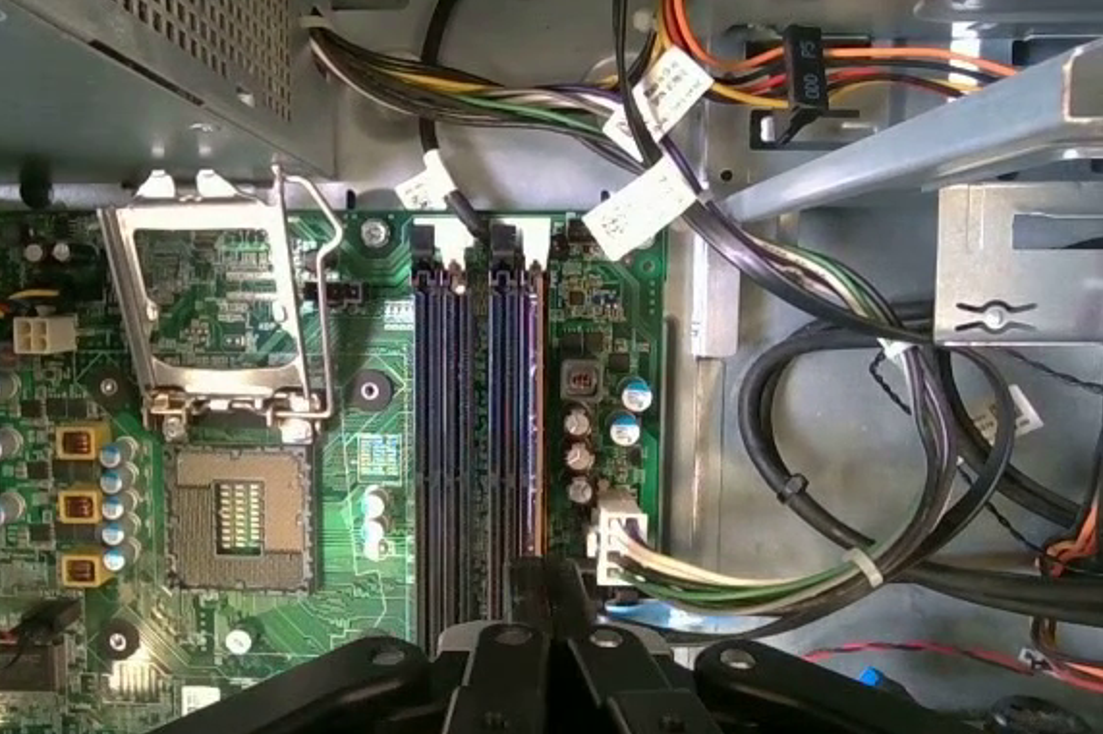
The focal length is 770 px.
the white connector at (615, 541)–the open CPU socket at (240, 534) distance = 107 millimeters
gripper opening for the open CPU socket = 40 millimeters
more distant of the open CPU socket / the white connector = the open CPU socket
